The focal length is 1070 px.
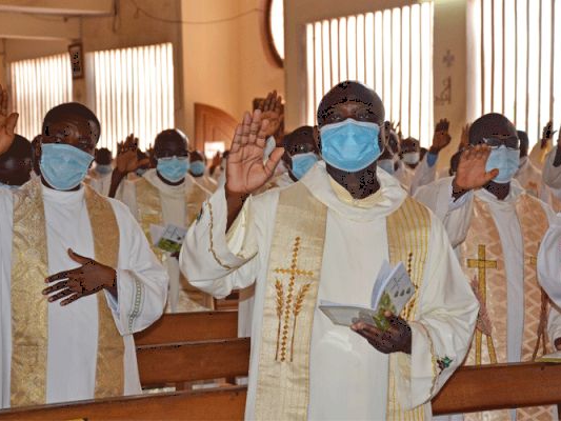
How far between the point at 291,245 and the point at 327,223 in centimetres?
15

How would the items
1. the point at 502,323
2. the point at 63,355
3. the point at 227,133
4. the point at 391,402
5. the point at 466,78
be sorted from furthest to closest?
the point at 227,133 → the point at 466,78 → the point at 502,323 → the point at 63,355 → the point at 391,402

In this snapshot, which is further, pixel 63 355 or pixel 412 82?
pixel 412 82

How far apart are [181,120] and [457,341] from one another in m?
18.7

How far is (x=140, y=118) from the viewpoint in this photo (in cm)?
2355

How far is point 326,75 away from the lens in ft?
62.5

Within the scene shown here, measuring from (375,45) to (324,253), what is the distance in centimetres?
1468

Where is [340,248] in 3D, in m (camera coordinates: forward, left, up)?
(3.48, -0.20, -0.13)

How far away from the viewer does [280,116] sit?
159 inches

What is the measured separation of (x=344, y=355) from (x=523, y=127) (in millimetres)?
12356

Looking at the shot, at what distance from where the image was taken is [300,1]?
19.2m

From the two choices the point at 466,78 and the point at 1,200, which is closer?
the point at 1,200

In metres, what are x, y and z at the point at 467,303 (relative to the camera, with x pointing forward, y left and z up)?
(3.50, -0.62, -0.31)

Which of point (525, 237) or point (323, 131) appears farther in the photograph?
point (525, 237)

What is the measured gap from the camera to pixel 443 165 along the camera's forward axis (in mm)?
16129

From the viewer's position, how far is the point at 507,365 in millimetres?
4552

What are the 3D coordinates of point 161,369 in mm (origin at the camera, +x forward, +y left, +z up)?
(5097, 567, -761)

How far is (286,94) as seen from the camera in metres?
19.8

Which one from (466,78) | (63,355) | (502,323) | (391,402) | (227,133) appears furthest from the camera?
(227,133)

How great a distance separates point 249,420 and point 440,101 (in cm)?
1326

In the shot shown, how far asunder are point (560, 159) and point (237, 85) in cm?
1361

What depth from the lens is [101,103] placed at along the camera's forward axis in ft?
81.0

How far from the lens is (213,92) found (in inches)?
867
